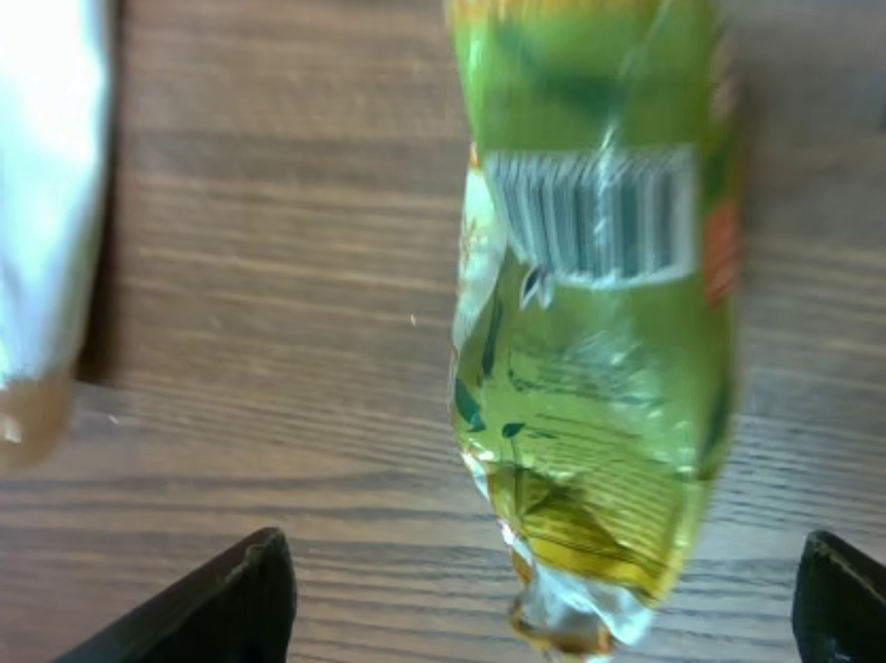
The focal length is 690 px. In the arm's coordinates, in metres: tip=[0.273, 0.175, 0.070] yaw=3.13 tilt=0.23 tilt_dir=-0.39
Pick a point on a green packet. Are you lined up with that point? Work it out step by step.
Green packet: at (592, 395)
Going straight down, the gripper lands at: (577, 454)
Gap right in the image ≈ 0.003 m
Gap up in the image ≈ 0.011 m
Image right, in the arm's axes = (cos(yaw), sin(yaw)) = (cos(3.13), sin(3.13)) = (-1.000, 0.012)
Image up, in the arm's axes = (-sin(yaw), cos(yaw)) = (-0.012, -1.000)
Move = gap right * image right + gap up * image up = 0.003 * (-1.000, 0.012) + 0.011 * (-0.012, -1.000) = (-0.003, -0.011) m
Target = tip + move = (0.273, 0.175) + (-0.003, -0.011) = (0.270, 0.164) m
Distance to move = sqrt((-0.003)^2 + (-0.011)^2) = 0.011 m
Lined up (within 0.02 m)? 0.011 < 0.02, so yes
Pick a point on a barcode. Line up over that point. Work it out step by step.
Barcode: at (600, 206)
Going straight down, the gripper lands at: (577, 454)
Gap right in the image ≈ 0.002 m
Gap up in the image ≈ 0.044 m
Image right, in the arm's axes = (cos(yaw), sin(yaw)) = (cos(3.13), sin(3.13)) = (-1.000, 0.012)
Image up, in the arm's axes = (-sin(yaw), cos(yaw)) = (-0.012, -1.000)
Move = gap right * image right + gap up * image up = 0.002 * (-1.000, 0.012) + 0.044 * (-0.012, -1.000) = (-0.003, -0.044) m
Target = tip + move = (0.273, 0.175) + (-0.003, -0.044) = (0.270, 0.131) m
Distance to move = sqrt((-0.003)^2 + (-0.044)^2) = 0.044 m
Lined up to begin with (within 0.02 m)? 0.044 >= 0.02, so no
